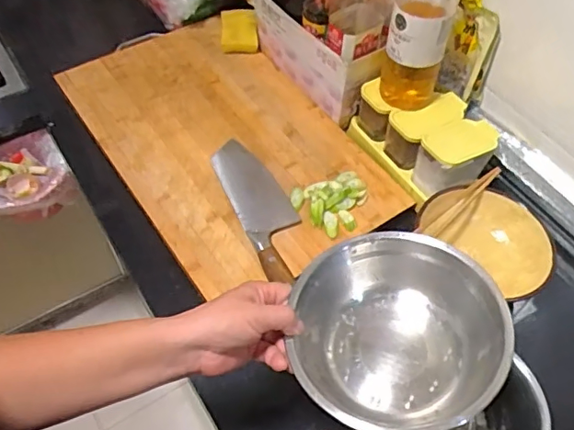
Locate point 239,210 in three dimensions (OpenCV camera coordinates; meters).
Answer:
(-0.068, -0.006, 0.764)

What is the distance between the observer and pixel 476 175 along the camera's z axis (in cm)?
76.3

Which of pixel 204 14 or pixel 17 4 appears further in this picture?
pixel 17 4

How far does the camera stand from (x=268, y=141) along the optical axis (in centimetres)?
83.8

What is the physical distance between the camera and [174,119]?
0.864 metres

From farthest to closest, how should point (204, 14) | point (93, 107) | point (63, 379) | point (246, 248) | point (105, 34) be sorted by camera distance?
point (105, 34)
point (204, 14)
point (93, 107)
point (246, 248)
point (63, 379)

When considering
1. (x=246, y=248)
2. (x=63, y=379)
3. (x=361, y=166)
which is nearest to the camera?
(x=63, y=379)

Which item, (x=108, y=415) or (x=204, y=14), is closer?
(x=204, y=14)

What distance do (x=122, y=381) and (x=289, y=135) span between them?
50.7cm

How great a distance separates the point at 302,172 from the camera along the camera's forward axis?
0.814 metres

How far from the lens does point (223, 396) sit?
628 millimetres

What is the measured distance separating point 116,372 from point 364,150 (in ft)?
1.785

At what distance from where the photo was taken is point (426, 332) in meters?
0.506

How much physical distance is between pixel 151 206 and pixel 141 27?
0.499m

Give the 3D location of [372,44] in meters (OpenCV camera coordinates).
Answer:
(0.125, -0.250, 0.784)

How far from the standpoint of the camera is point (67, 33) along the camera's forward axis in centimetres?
120.5

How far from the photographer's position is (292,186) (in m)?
0.784

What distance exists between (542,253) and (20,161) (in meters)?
0.832

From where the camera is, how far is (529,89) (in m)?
0.882

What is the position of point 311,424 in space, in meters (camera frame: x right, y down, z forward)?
(0.028, 0.243, 0.617)

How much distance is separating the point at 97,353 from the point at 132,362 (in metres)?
0.029

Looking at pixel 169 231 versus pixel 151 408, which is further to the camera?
pixel 151 408

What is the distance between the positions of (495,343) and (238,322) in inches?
8.16
